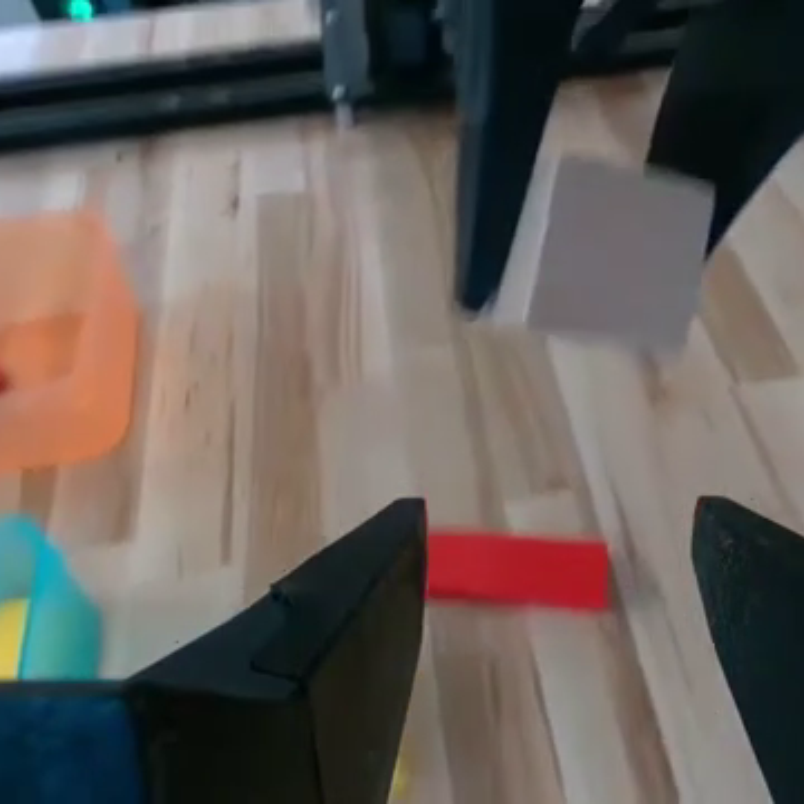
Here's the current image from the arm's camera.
[INFO] sideways and up-down fingertip shift to the red bar located at (487, 568): left: 19 millimeters / down: 121 millimeters
[INFO] the orange bin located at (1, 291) horizontal side vs hand: left
[INFO] axial distance tip to the red bar located at (487, 568): 182 millimeters
